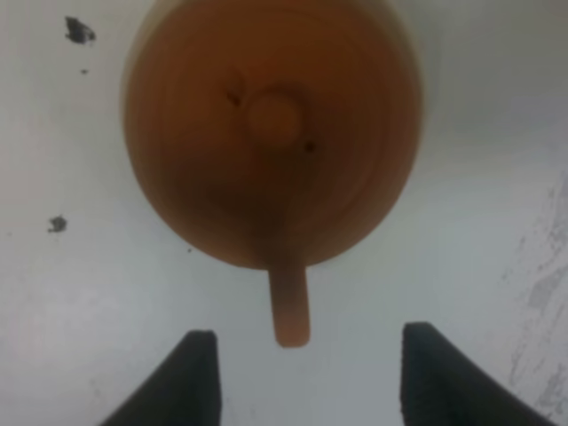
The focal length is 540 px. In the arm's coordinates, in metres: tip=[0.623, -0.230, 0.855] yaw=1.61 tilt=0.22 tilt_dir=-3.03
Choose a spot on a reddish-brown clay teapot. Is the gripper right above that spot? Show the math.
Reddish-brown clay teapot: at (272, 161)
Where the gripper would land: (287, 244)
Gap right in the picture ≈ -0.006 m
Gap up in the picture ≈ 0.038 m
Picture right, in the arm's axes = (cos(yaw), sin(yaw)) = (cos(1.61), sin(1.61)) = (-0.039, 0.999)
Picture up, in the arm's axes = (-sin(yaw), cos(yaw)) = (-0.999, -0.039)
Move = gap right × picture right + gap up × picture up = -0.006 × (-0.039, 0.999) + 0.038 × (-0.999, -0.039) = (-0.038, -0.007) m
Target = tip + move = (0.623, -0.230) + (-0.038, -0.007) = (0.585, -0.237) m
Distance to move = √((-0.038)² + (-0.007)²) = 0.039 m
Lined up (within 0.02 m)? 0.039 ≥ 0.02, so no
